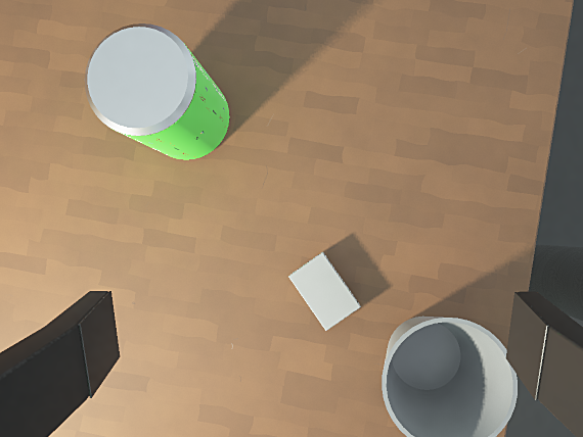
depth reading for the block at column 324, row 291 = 376 mm
direct distance the spot at column 334, row 50–the block at column 324, row 291 = 207 mm
deeper object, the can at column 155, row 92 vs the cup at column 448, row 383 = the cup
the spot at column 269, row 19 depth estimate = 405 mm
distance from camera to the spot at column 545, row 126 = 384 mm
the spot at column 334, row 50 camera distance = 399 mm
closest between the spot at column 182, row 64 and the spot at column 326, row 173 = the spot at column 182, row 64
the can at column 155, row 92 ↔ the cup at column 448, row 383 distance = 317 mm
